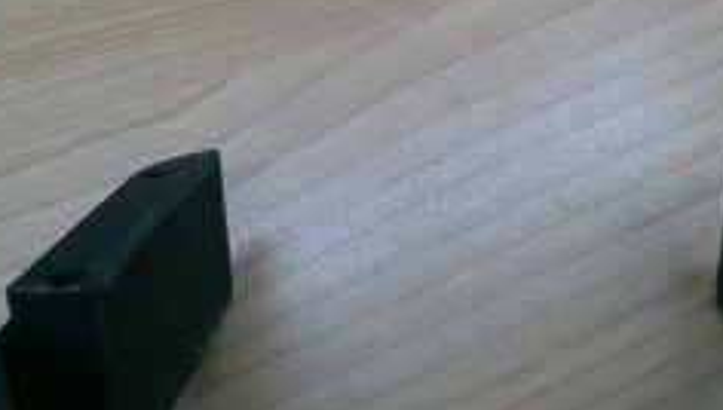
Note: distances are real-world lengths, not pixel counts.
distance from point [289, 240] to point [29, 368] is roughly 0.05 m
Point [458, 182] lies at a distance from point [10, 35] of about 0.09 m.
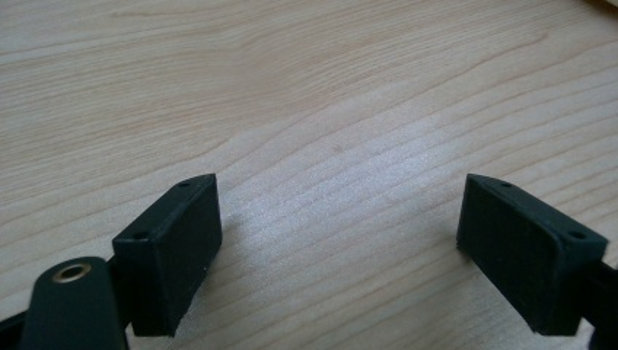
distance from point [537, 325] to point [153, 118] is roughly 0.14 m
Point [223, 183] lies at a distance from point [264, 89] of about 0.05 m.
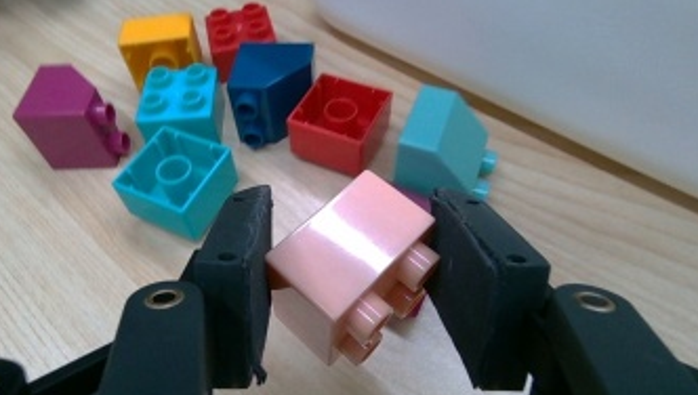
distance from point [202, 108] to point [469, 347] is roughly 0.14 m
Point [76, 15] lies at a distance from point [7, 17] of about 0.04 m.
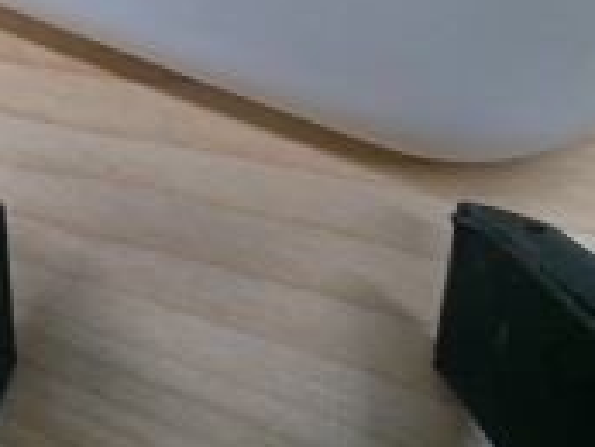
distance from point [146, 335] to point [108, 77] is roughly 0.05 m
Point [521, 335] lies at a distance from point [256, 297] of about 0.04 m.
